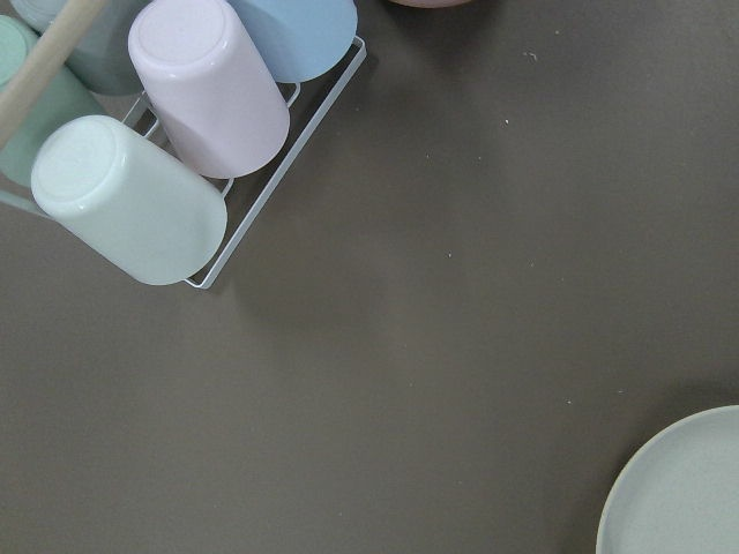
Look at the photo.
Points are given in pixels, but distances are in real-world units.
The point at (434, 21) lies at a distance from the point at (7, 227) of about 0.38 meters.
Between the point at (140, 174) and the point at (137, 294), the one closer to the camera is the point at (140, 174).
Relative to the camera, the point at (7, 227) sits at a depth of 0.44 meters.
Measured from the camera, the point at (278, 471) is 0.40 meters away.
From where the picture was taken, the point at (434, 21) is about 0.42 meters away.
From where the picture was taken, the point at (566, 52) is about 0.41 meters away.
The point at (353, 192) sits 0.41 meters from the camera.
